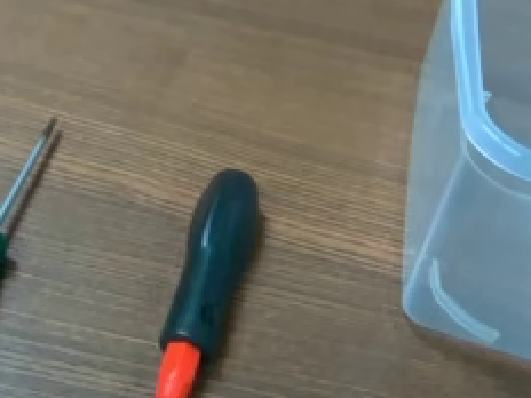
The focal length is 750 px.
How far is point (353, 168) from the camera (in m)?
0.322
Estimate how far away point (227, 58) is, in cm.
36.3
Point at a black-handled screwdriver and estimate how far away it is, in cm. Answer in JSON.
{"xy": [227, 211], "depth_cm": 26.9}
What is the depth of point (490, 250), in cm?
22.3
